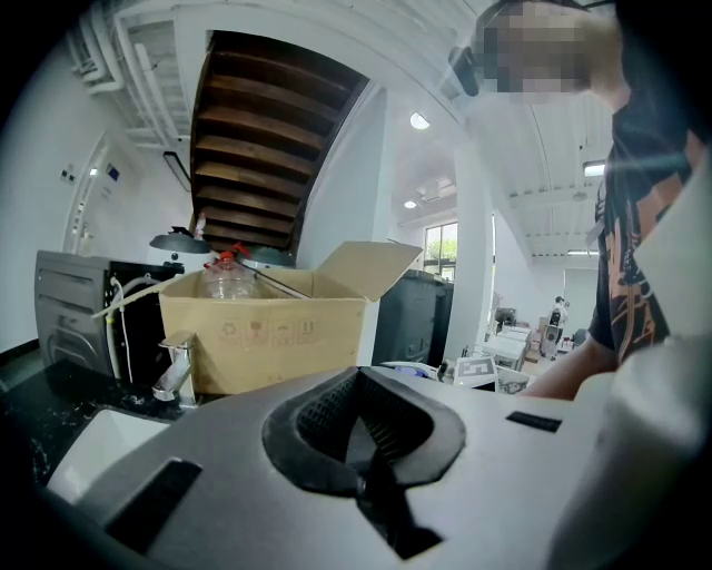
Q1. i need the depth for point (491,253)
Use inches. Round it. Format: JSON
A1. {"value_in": 44}

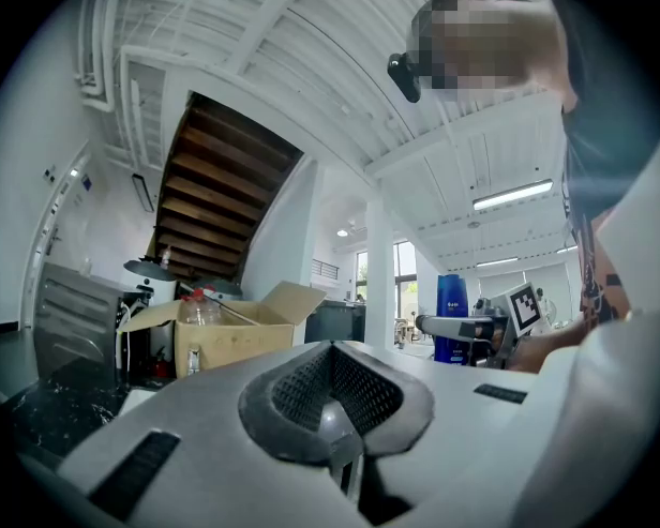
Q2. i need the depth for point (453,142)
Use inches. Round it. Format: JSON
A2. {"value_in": 43}

